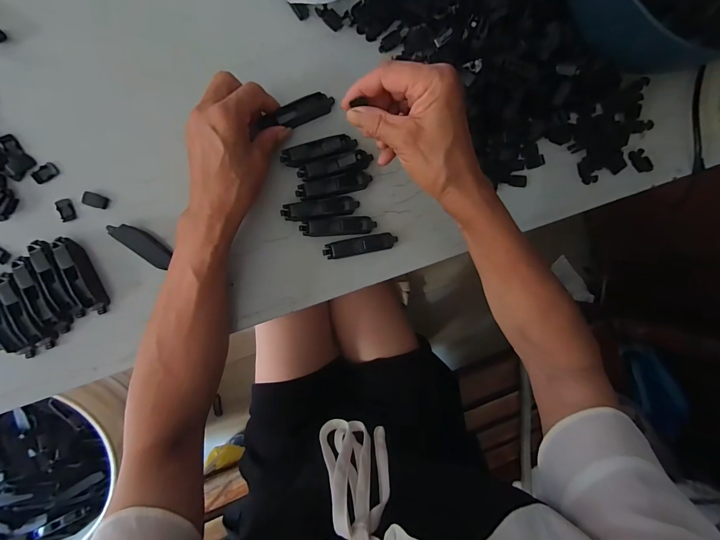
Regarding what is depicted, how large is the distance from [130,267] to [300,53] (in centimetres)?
27.0

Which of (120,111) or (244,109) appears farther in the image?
(120,111)

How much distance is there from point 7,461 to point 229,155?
26.36 inches

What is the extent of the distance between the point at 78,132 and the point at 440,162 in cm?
34.0

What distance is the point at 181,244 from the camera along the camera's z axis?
29.1 centimetres

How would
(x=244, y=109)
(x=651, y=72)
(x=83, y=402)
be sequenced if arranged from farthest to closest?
(x=83, y=402), (x=651, y=72), (x=244, y=109)

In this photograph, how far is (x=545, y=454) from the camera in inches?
10.21

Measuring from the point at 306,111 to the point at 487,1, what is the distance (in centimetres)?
20.7

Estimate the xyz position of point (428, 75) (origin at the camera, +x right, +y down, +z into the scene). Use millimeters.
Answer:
(46, -130, 227)

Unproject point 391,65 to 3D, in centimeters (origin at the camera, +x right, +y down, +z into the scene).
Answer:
(2.2, -14.3, 23.5)

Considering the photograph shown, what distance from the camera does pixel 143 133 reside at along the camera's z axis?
1.095 ft

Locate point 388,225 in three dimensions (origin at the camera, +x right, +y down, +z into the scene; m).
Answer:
(0.030, -0.046, 0.350)

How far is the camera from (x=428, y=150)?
0.779 feet

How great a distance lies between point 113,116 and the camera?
324mm

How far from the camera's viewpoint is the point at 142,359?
297 mm

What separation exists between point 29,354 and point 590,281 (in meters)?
1.210

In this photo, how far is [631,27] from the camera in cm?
33.1

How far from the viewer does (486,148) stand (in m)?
0.348

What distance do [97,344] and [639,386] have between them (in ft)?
2.941

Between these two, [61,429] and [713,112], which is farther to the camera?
[61,429]

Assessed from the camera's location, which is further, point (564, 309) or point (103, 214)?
point (103, 214)

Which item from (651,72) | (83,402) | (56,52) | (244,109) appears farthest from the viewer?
(83,402)

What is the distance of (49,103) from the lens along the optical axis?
31.5cm
